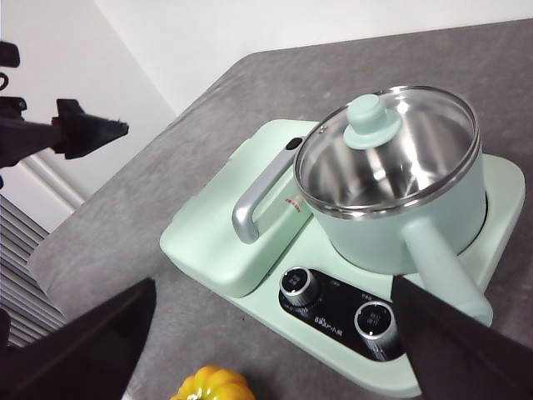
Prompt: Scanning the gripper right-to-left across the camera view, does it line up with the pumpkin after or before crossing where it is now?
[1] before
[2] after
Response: 2

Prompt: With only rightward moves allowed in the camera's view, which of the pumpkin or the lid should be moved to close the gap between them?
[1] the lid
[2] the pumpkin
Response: 2

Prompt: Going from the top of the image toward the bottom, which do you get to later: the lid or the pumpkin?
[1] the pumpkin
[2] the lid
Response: 1

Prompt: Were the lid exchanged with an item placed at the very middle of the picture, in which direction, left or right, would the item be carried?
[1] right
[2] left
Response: 1

